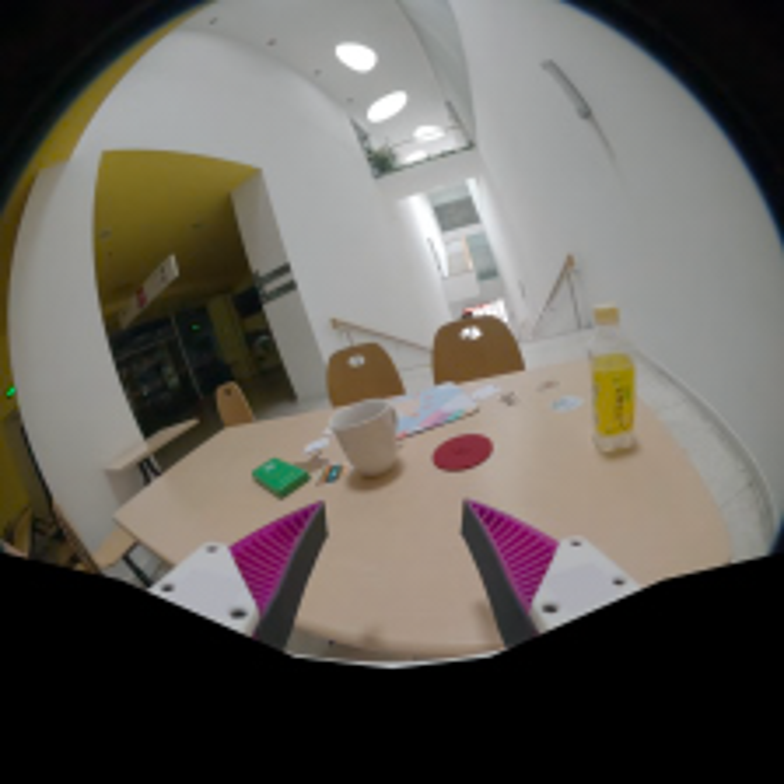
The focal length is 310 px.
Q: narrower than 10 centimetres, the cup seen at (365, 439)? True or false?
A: true
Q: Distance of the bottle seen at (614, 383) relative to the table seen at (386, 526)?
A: 30.8 centimetres
